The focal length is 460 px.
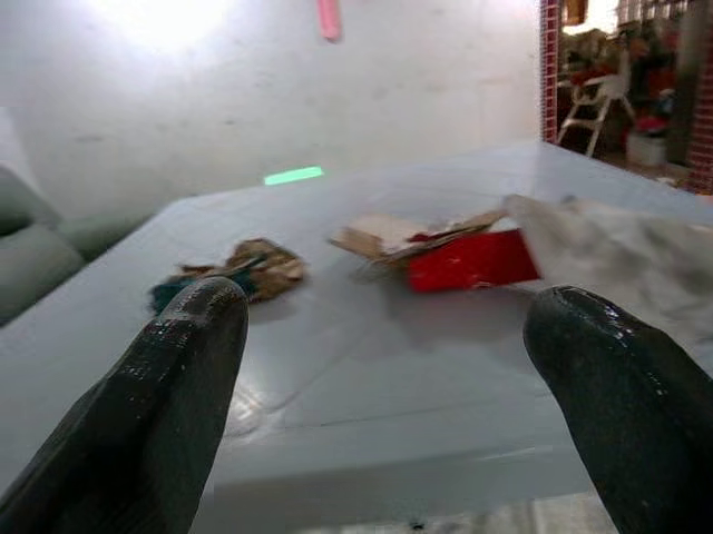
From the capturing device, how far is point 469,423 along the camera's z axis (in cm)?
21.9

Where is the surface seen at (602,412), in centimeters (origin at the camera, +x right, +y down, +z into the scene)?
(4.2, 2.5, 7.8)

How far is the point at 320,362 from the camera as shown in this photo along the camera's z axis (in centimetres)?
29.3

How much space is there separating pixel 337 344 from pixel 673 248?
234 millimetres

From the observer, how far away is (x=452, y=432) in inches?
8.53

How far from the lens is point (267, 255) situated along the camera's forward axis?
422 mm

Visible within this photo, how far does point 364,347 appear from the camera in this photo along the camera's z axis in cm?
29.8

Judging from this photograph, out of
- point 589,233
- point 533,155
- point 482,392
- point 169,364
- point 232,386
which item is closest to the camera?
point 169,364

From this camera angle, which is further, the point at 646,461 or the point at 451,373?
the point at 451,373

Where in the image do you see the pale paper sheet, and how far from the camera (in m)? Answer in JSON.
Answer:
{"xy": [624, 245], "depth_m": 0.307}

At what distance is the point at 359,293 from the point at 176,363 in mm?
306

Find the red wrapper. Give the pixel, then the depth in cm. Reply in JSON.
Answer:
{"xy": [474, 257], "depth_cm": 34.3}

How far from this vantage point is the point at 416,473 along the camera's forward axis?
0.683ft

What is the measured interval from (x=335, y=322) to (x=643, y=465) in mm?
273

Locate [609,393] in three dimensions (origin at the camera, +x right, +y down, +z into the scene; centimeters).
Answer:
(4.2, 2.1, 7.6)

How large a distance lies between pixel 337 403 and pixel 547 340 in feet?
0.579

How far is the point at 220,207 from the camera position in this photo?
85.8 centimetres

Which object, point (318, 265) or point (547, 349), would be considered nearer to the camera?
point (547, 349)

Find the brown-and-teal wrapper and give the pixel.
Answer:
(228, 274)

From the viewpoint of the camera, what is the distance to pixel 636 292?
282 mm
